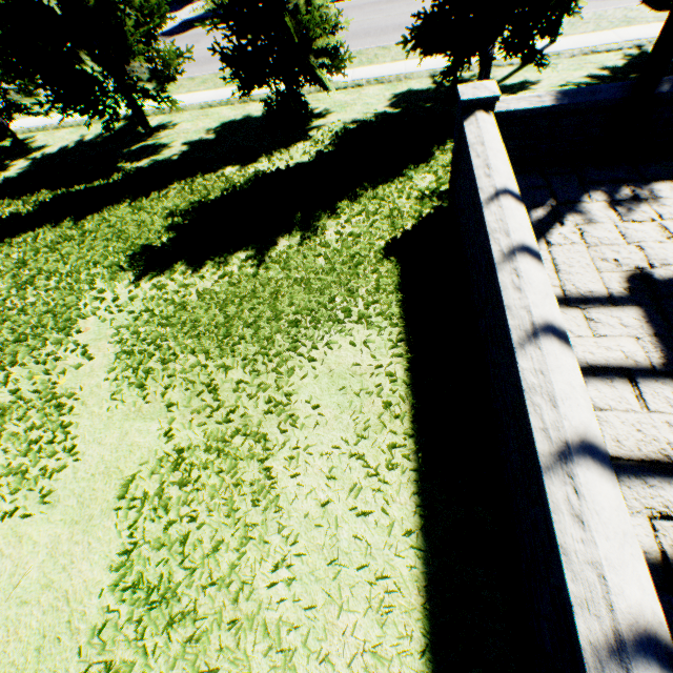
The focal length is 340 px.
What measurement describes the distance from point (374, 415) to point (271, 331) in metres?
1.76

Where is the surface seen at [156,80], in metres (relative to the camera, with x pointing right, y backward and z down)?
(-5.51, -10.27, -7.82)

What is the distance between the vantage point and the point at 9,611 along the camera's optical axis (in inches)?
107

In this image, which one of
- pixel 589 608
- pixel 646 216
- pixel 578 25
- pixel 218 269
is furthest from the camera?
pixel 578 25

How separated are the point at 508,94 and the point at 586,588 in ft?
36.9

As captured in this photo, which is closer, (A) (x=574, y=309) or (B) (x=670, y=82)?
(A) (x=574, y=309)

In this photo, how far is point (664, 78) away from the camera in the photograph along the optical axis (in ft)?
12.8

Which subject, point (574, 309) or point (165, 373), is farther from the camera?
point (165, 373)

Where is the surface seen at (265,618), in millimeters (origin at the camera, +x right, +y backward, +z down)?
(-509, -2412, 2024)

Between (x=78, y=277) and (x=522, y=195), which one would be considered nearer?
(x=522, y=195)

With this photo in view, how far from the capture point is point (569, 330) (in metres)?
3.16

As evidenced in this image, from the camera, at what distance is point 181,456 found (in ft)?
10.9

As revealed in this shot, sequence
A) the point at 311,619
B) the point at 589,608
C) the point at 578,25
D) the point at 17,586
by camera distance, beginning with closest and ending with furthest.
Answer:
the point at 589,608
the point at 311,619
the point at 17,586
the point at 578,25

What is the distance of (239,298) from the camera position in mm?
4809

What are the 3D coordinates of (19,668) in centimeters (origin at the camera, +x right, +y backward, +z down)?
(-233, -247, 244)

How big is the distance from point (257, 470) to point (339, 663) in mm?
1487

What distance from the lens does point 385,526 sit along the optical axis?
2670 mm

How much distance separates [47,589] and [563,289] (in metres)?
5.39

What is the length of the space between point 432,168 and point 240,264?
423cm

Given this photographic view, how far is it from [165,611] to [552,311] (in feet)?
11.9

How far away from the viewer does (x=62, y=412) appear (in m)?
3.84

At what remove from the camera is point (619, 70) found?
9.01 metres

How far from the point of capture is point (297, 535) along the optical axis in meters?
2.70
